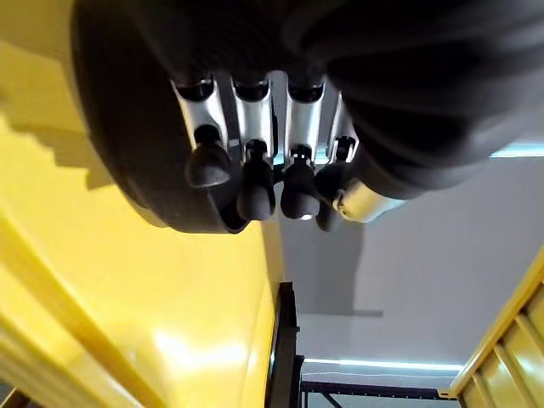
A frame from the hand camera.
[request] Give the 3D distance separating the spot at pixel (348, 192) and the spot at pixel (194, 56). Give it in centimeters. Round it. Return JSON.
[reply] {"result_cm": 7}
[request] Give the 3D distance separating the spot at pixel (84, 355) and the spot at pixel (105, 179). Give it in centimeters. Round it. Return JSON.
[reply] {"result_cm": 8}
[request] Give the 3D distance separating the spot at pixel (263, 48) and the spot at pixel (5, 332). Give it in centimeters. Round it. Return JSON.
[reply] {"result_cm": 13}
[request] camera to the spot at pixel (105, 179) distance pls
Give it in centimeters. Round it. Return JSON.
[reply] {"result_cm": 13}
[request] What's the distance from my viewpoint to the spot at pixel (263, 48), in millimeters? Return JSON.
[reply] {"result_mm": 66}
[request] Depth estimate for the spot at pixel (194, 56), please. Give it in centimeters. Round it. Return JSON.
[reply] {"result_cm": 7}
